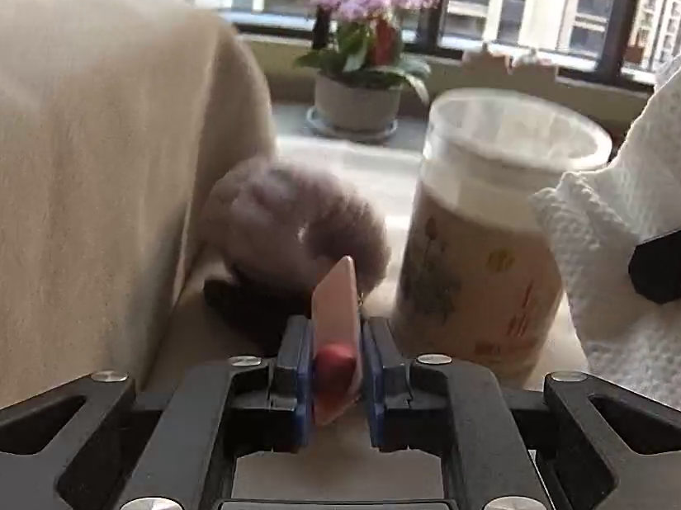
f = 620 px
If two balls were rolled at equal speed straight from the camera, one to the potted orchid and one to the fluffy lilac scrunchie, which object would be hit later, the fluffy lilac scrunchie or the potted orchid?
the potted orchid
Towing the fluffy lilac scrunchie and the potted orchid away from the lens together, is the fluffy lilac scrunchie the trailing one?
yes
